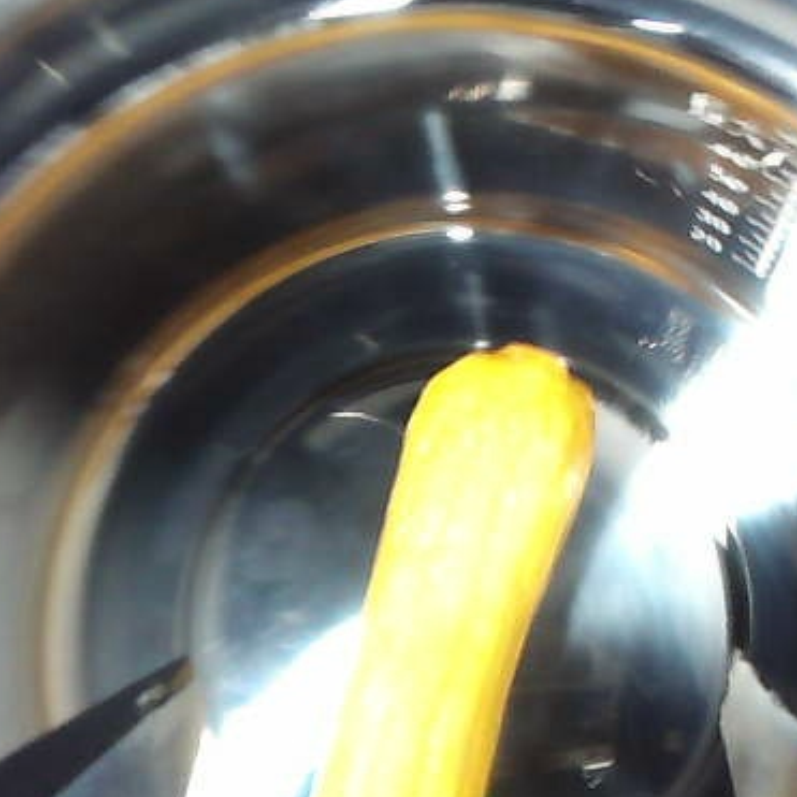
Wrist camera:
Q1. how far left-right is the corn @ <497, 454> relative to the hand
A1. right 0.007 m

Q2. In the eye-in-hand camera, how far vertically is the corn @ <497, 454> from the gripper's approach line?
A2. up 0.010 m

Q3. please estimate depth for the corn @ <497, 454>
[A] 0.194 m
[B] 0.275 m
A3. A

